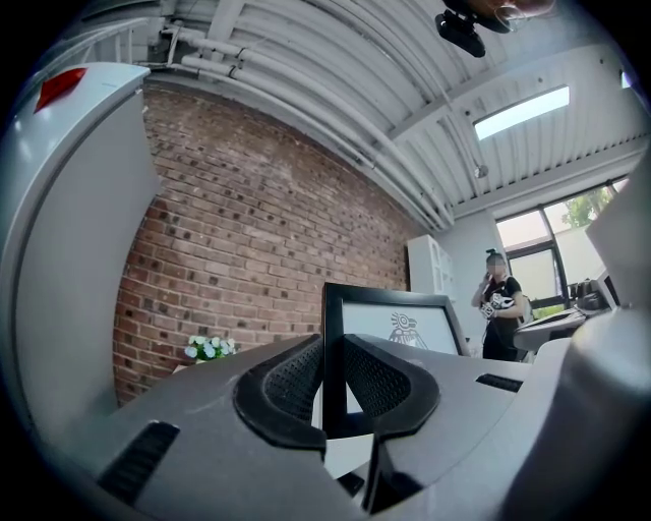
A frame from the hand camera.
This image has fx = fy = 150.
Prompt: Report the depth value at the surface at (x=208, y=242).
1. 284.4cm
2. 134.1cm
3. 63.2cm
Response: 3

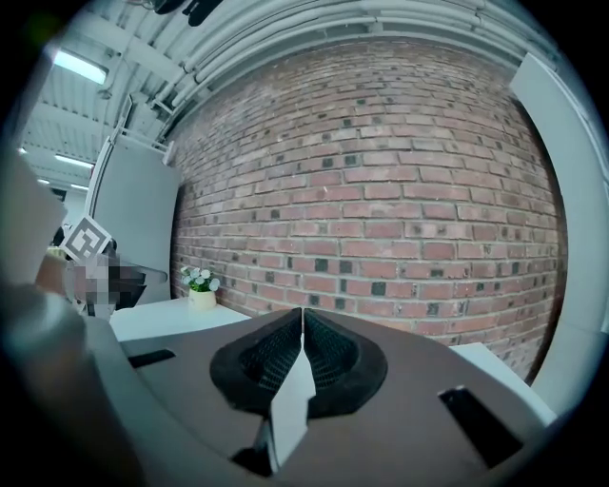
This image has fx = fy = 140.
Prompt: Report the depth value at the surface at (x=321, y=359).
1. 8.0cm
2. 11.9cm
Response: 1

